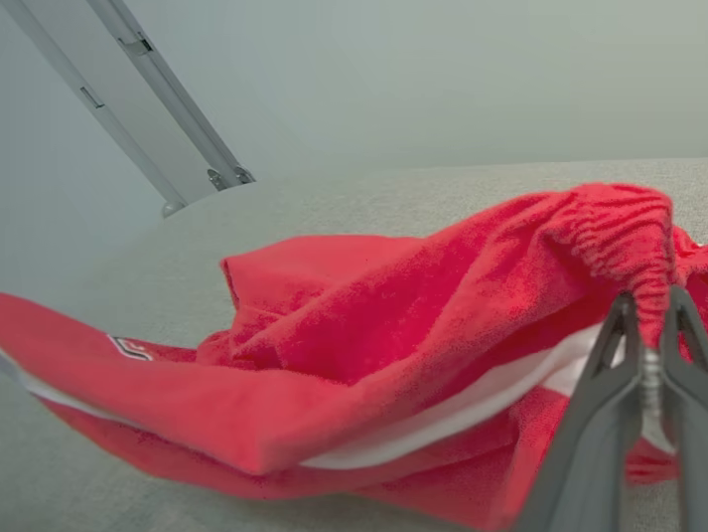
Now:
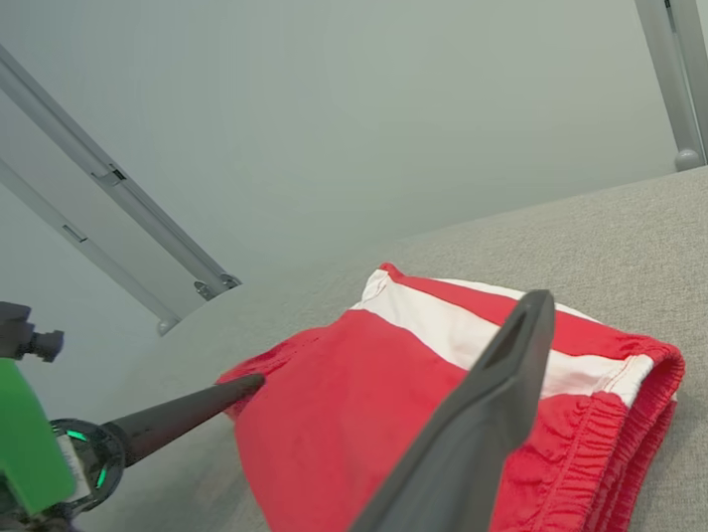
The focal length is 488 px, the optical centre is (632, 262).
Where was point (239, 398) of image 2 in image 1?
moved
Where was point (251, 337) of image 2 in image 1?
[240, 245]
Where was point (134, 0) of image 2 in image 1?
out of view
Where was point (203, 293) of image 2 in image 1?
[215, 182]
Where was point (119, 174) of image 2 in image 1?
[147, 44]
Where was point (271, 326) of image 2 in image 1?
[262, 238]
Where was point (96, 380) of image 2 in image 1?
[92, 251]
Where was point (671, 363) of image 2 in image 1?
hidden
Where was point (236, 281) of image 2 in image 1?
[250, 177]
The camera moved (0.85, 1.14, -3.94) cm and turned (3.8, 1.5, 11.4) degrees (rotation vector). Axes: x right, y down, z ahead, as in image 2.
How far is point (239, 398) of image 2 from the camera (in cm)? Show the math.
Match in image 1: it moved, so can't triangulate
Depth by eye ≈ 30.4 cm
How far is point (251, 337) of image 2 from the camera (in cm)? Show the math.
Match in image 1: (240, 245)
Lens distortion: too large to triangulate
Depth by eye ≈ 44.7 cm
